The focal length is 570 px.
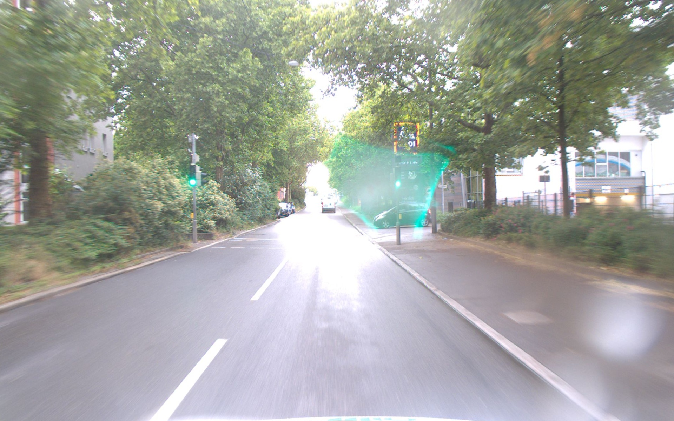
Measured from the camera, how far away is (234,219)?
99.7 ft

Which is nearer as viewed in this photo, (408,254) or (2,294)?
(2,294)

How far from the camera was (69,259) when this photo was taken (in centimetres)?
1111

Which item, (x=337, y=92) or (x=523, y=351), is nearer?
(x=523, y=351)

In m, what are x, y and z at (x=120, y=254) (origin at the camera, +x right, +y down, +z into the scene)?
(-5.54, 1.12, 14.12)

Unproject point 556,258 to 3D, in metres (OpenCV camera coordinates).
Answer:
(5.11, 1.17, 13.51)

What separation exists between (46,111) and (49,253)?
8.24 feet

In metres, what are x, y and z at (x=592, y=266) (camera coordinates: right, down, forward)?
(5.18, 1.18, 11.74)

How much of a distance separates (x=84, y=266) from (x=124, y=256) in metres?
2.69

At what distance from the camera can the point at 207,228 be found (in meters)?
25.7

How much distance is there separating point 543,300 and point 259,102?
92.5 ft

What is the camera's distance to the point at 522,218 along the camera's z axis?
19.1 m

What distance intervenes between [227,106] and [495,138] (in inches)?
501

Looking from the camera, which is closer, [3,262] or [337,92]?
[3,262]

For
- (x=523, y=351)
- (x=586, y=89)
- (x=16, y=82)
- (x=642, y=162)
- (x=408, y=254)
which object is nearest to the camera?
(x=523, y=351)

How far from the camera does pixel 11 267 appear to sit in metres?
8.94

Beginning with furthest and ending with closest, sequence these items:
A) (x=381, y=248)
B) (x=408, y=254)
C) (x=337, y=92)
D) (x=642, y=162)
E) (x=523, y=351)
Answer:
1. (x=642, y=162)
2. (x=337, y=92)
3. (x=381, y=248)
4. (x=408, y=254)
5. (x=523, y=351)

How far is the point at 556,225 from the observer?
15.9m

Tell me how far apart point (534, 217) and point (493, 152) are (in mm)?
3938

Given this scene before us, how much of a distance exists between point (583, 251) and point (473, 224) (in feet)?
34.8

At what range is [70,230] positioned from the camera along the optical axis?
12.2m

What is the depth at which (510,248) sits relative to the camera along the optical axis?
17.1 metres

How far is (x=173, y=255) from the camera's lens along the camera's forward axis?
16.4 meters
